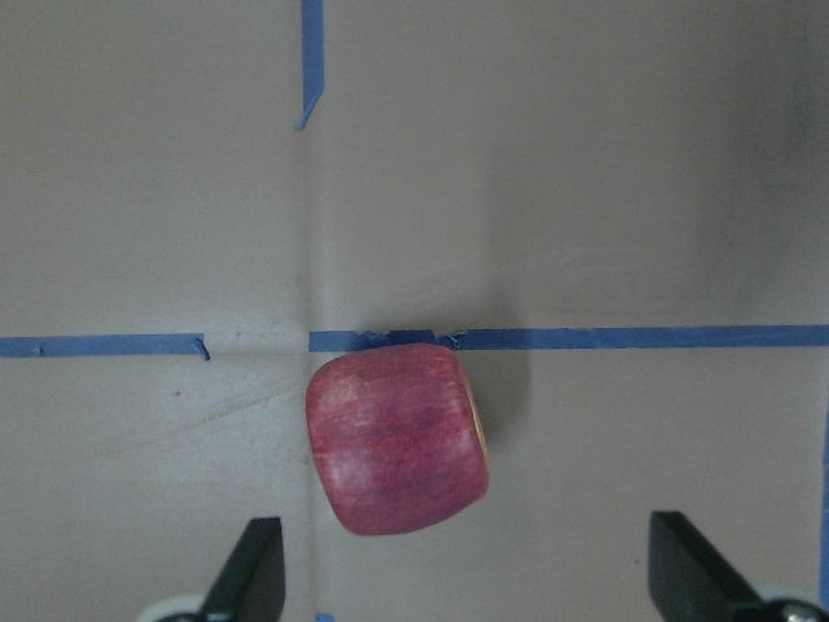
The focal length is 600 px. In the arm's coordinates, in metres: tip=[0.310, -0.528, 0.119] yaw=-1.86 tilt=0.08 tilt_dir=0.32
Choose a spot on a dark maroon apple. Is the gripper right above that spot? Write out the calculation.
Dark maroon apple: pixel (398, 447)
Going straight down, the gripper lands at: (458, 464)
Offset right in the image ≈ -0.022 m
Offset up in the image ≈ 0.007 m
Image right, in the arm's axes = (cos(yaw), sin(yaw)) = (cos(-1.86), sin(-1.86)) = (-0.285, -0.958)
Image up, in the arm's axes = (-sin(yaw), cos(yaw)) = (0.958, -0.285)
Move = offset right × image right + offset up × image up = -0.022 × (-0.285, -0.958) + 0.007 × (0.958, -0.285) = (0.013, 0.019) m
New position = tip + move = (0.310, -0.528) + (0.013, 0.019) = (0.323, -0.509) m
Length of the move = √(0.013² + 0.019²) = 0.023 m
Lined up (within 0.02 m)? 0.023 ≥ 0.02, so no
